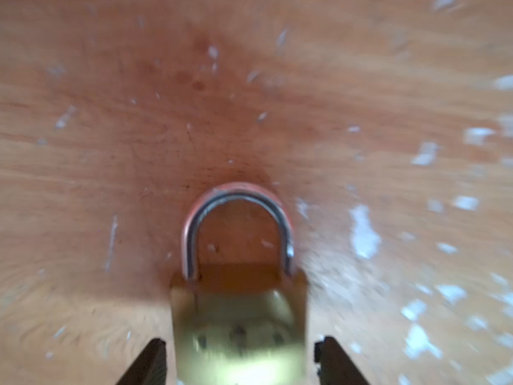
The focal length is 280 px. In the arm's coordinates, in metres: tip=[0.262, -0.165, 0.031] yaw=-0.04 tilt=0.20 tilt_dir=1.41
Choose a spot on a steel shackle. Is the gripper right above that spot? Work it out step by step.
Steel shackle: pixel (234, 191)
Where the gripper would land: (236, 351)
Offset right in the picture ≈ 0.000 m
Offset up in the picture ≈ 0.047 m
Picture right, in the arm's axes = (cos(yaw), sin(yaw)) = (cos(-0.04), sin(-0.04)) = (0.999, -0.040)
Picture up, in the arm's axes = (-sin(yaw), cos(yaw)) = (0.040, 0.999)
Move = offset right × picture right + offset up × picture up = 0.000 × (0.999, -0.040) + 0.047 × (0.040, 0.999) = (0.002, 0.047) m
Target = tip + move = (0.262, -0.165) + (0.002, 0.047) = (0.264, -0.118) m
Length of the move = √(0.002² + 0.047²) = 0.047 m
Lined up (within 0.02 m)? 0.047 ≥ 0.02, so no
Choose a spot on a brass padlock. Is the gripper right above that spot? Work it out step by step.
Brass padlock: pixel (237, 305)
Where the gripper would land: (236, 351)
Offset right in the picture ≈ 0.000 m
Offset up in the picture ≈ 0.015 m
Picture right, in the arm's axes = (cos(yaw), sin(yaw)) = (cos(-0.04), sin(-0.04)) = (0.999, -0.040)
Picture up, in the arm's axes = (-sin(yaw), cos(yaw)) = (0.040, 0.999)
Move = offset right × picture right + offset up × picture up = 0.000 × (0.999, -0.040) + 0.015 × (0.040, 0.999) = (0.001, 0.015) m
Target = tip + move = (0.262, -0.165) + (0.001, 0.015) = (0.263, -0.150) m
Length of the move = √(0.001² + 0.015²) = 0.015 m
Lined up (within 0.02 m)? 0.015 < 0.02, so yes
